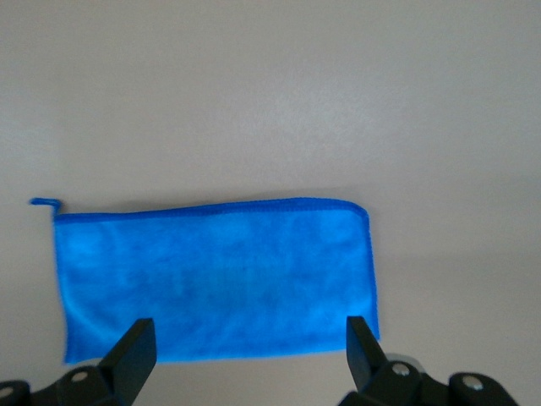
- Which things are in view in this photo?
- A blue cloth on a plain pale surface and two dark gripper fingers are in view.
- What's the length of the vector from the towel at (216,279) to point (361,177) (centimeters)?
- about 16.9 cm
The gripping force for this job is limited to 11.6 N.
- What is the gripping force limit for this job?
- 11.6 N.
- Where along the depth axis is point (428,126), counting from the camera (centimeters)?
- about 30.6 cm
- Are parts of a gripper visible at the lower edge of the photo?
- Yes, they are.
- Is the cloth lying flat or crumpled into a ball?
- Lying flat.
